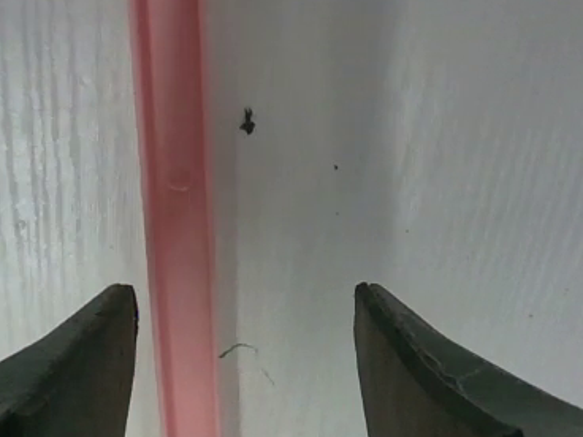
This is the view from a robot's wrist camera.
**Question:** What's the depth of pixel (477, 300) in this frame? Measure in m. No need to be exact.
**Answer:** 0.18

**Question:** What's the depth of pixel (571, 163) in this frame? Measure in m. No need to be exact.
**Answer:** 0.16

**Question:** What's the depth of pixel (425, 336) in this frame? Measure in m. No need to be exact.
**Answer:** 0.11

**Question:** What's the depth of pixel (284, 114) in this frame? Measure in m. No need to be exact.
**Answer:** 0.15

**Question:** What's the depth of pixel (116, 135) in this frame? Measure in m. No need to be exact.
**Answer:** 0.15

